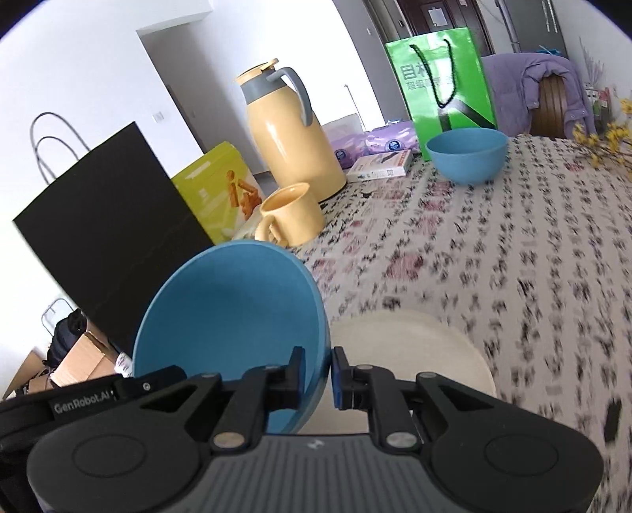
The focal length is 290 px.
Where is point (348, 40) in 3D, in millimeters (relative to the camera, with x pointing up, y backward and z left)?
(2253, -1992, -294)

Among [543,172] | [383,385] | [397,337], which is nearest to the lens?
[383,385]

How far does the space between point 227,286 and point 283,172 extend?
44.1 centimetres

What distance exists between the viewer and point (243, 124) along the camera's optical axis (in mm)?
3329

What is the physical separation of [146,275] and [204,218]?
0.565 feet

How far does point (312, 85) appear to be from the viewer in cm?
252.8

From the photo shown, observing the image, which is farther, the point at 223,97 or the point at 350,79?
the point at 223,97

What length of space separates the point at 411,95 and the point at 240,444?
0.630 meters

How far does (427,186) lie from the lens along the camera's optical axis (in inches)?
19.01

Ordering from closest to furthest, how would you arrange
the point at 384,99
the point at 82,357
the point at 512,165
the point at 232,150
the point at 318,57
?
the point at 512,165
the point at 232,150
the point at 82,357
the point at 318,57
the point at 384,99

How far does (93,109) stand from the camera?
162.6cm

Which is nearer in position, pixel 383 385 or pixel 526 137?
pixel 383 385

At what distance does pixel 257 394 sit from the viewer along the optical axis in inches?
3.08

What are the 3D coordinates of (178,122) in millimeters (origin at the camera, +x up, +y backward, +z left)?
(1583, -2309, 1348)

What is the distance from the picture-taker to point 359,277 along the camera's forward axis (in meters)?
0.378

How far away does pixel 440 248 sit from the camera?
35.5 cm

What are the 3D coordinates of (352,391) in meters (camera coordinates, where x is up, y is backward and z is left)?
(-0.036, -0.094, -0.012)

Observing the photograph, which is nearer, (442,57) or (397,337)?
(397,337)

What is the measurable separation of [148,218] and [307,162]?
0.317 metres

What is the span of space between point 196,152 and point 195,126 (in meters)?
1.661

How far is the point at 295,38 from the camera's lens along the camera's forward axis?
7.049 feet

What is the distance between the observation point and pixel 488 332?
0.244 meters

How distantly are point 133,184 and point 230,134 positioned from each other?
3832 mm
